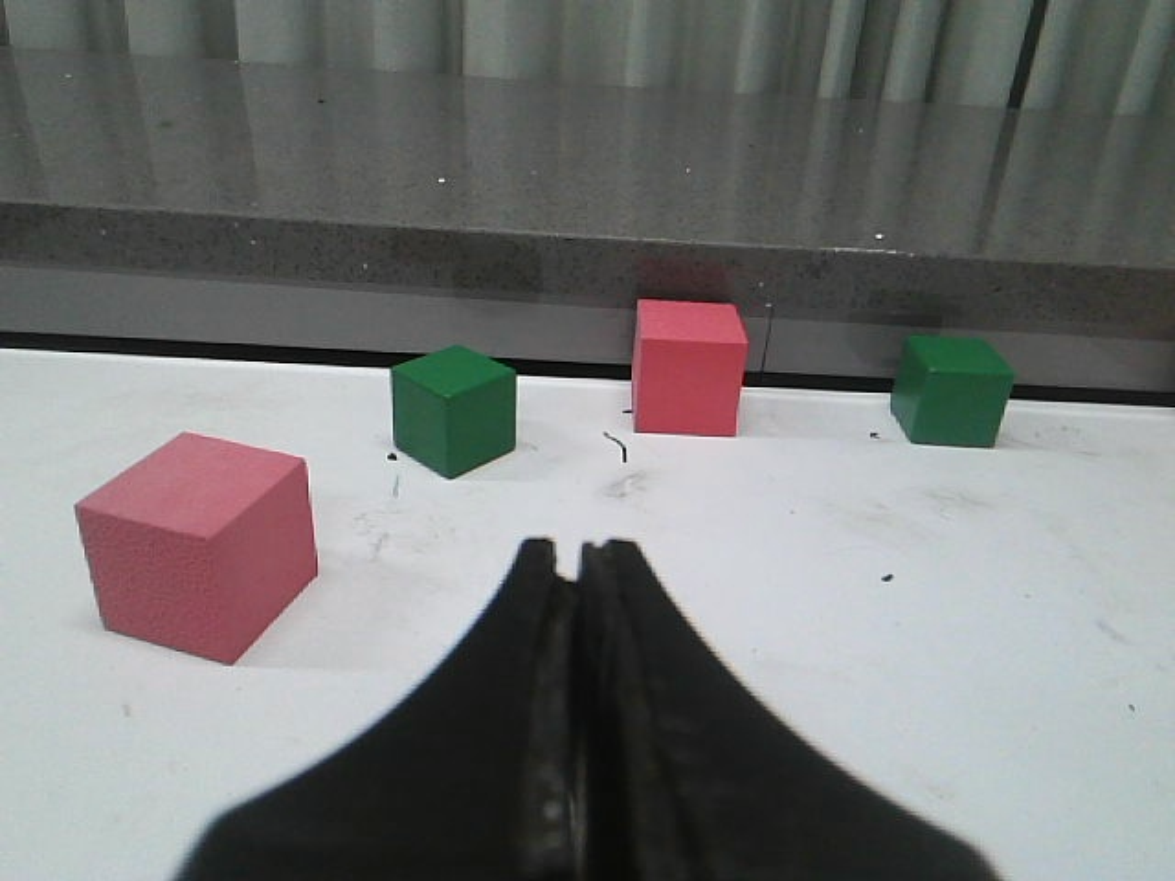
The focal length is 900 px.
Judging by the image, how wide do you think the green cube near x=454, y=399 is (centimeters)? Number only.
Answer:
6.4
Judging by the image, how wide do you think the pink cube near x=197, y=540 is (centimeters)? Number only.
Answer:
9.5
